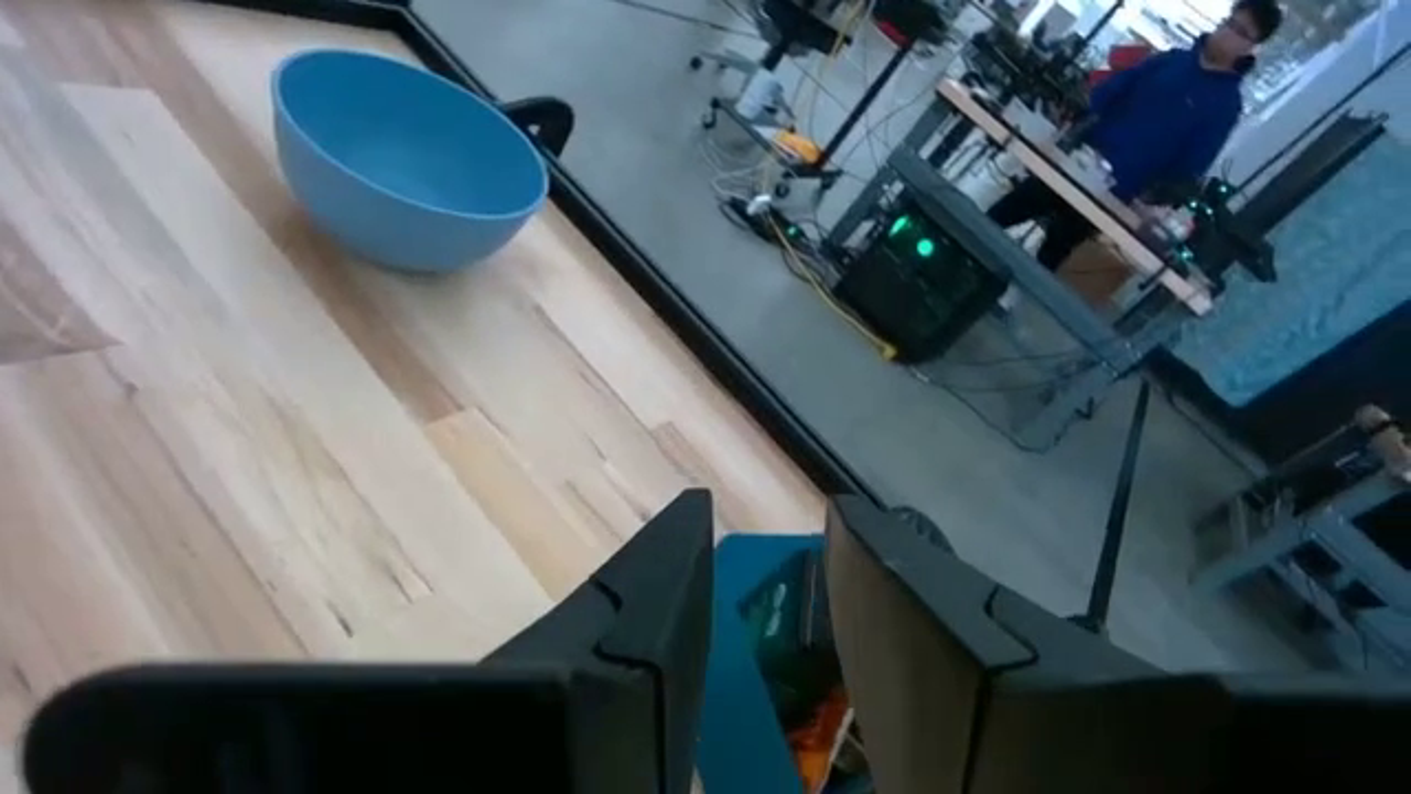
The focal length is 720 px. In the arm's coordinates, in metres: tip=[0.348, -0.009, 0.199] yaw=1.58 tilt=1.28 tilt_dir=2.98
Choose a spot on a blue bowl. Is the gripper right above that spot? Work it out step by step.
Blue bowl: at (413, 168)
Where the gripper would land: below the image
Offset right in the image ≈ -0.129 m
Offset up in the image ≈ 0.385 m
Image right, in the arm's axes = (cos(yaw), sin(yaw)) = (cos(1.58), sin(1.58)) = (-0.009, 1.000)
Image up, in the arm's axes = (-sin(yaw), cos(yaw)) = (-1.000, -0.009)
Move = offset right × image right + offset up × image up = -0.129 × (-0.009, 1.000) + 0.385 × (-1.000, -0.009) = (-0.384, -0.132) m
Target = tip + move = (0.348, -0.009) + (-0.384, -0.132) = (-0.036, -0.141) m
Distance to move = √((-0.384)² + (-0.132)²) = 0.406 m
Lined up (within 0.02 m)? 0.406 ≥ 0.02, so no
